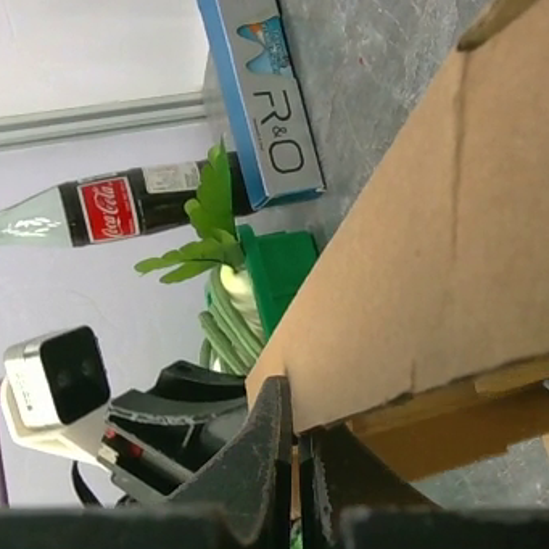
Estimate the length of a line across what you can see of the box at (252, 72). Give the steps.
True span: about 5.6 cm
Opposite edges: (217, 82), (290, 62)
Span in pixels = sqrt((290 - 217)^2 + (82 - 62)^2) = 76 px
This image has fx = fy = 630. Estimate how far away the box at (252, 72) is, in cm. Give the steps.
Depth = focal length * true span / span in pixels = 630 * 5.6 / 76 = 46.4 cm
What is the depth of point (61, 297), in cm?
74.4
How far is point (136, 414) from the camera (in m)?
0.273
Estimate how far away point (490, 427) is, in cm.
22.0
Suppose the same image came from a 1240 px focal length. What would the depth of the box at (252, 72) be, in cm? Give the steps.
Depth = focal length * true span / span in pixels = 1240 * 5.6 / 76 = 91.4 cm
